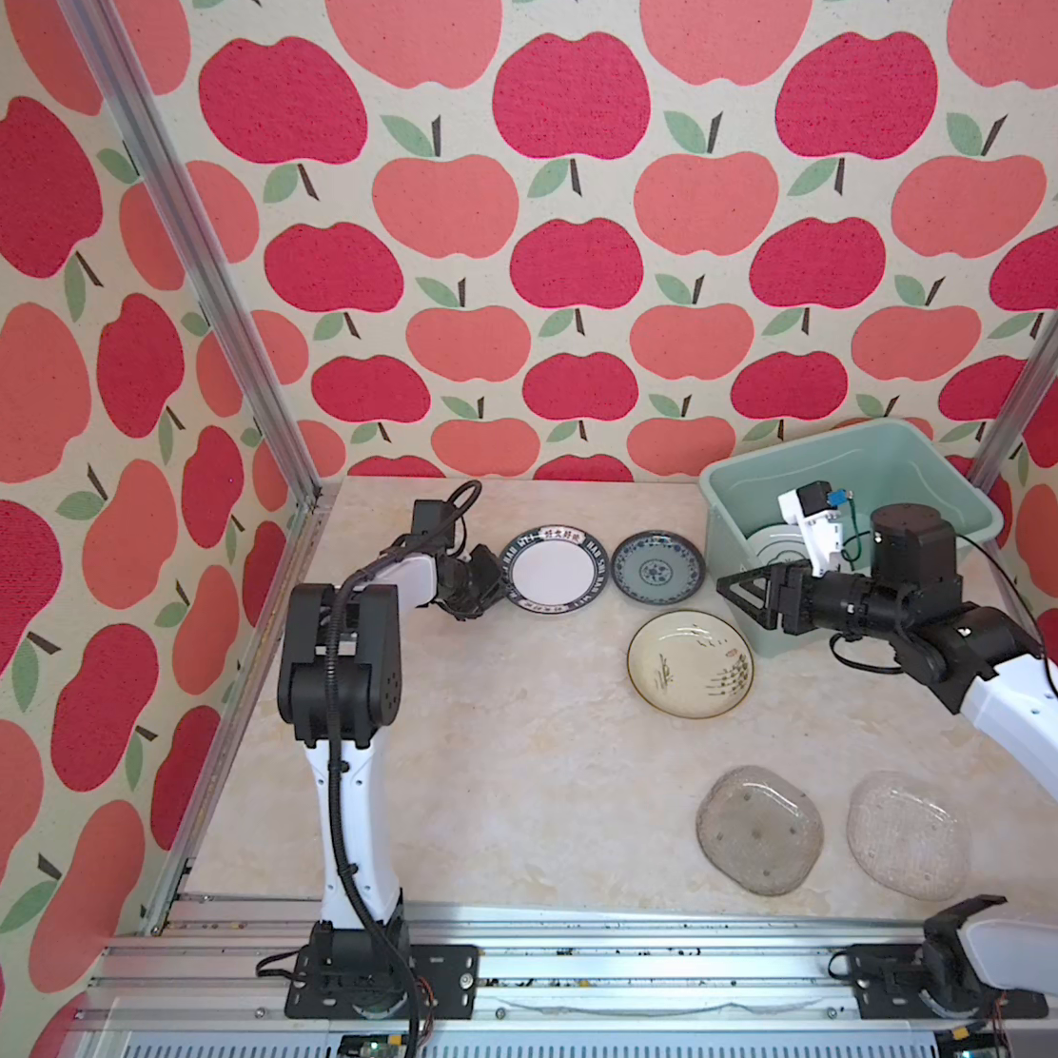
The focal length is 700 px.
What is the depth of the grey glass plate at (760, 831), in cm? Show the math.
Opposite edges: (718, 872), (801, 790)
Actual span ≈ 14.7 cm
Span in pixels = √((801 − 718)² + (872 − 790)²) = 117 px
Depth = focal length × actual span ÷ span in pixels = 700 × 14.7 ÷ 117 = 87.9 cm
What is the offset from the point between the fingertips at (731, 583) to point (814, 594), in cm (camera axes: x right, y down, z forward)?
6.5, 0.6, -8.5
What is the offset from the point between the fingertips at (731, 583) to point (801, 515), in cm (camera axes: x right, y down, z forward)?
5.6, -7.0, -7.0
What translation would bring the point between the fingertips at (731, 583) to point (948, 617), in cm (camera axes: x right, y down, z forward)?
15.9, 2.2, -15.3
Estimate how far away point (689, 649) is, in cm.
102.5
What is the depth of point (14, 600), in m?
0.654
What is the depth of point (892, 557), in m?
0.600
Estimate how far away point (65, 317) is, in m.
0.713
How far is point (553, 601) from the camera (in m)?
1.070
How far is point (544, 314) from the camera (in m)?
1.025
